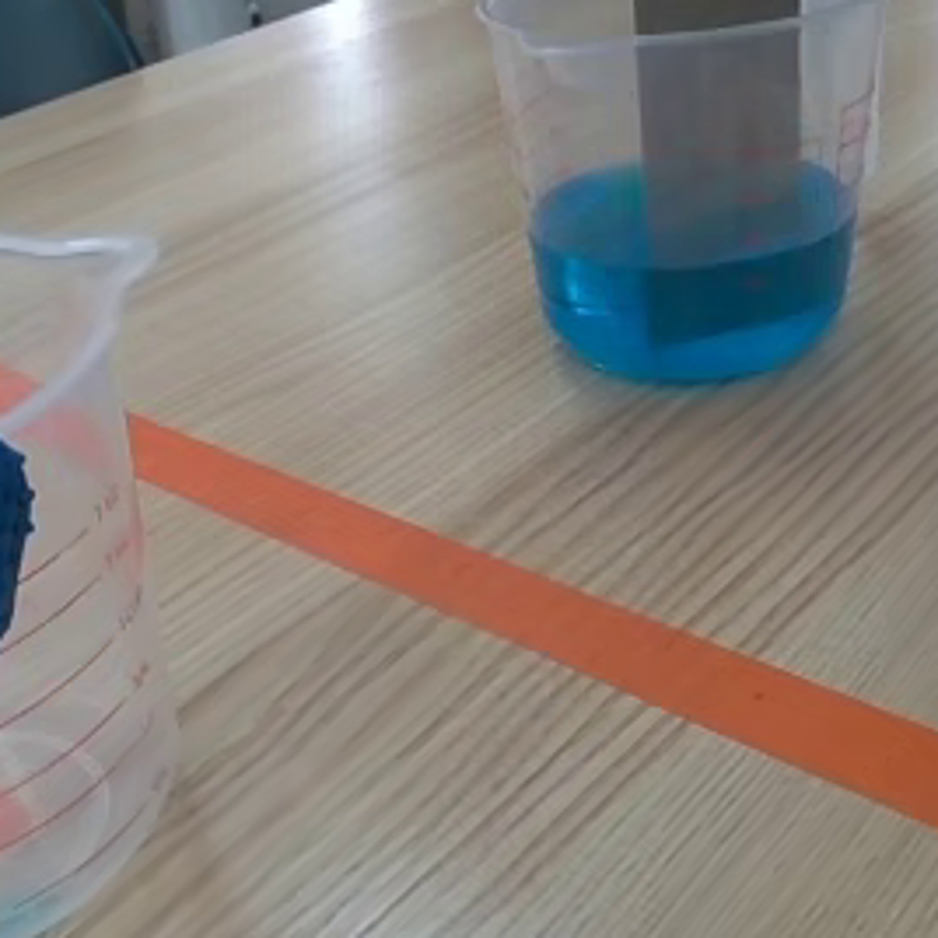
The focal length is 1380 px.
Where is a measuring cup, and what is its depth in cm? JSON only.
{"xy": [691, 166], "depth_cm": 28.7}
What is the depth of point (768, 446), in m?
0.303
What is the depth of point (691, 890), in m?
0.199
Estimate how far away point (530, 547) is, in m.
0.279
